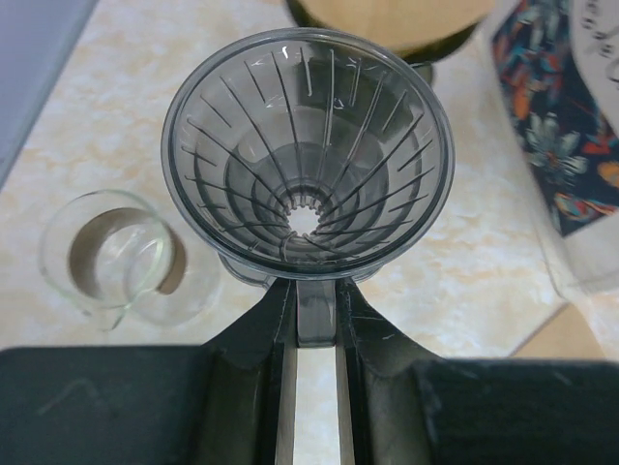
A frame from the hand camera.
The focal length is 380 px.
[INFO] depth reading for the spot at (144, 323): 34 cm
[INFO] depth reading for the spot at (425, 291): 36 cm
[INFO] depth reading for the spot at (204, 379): 4 cm
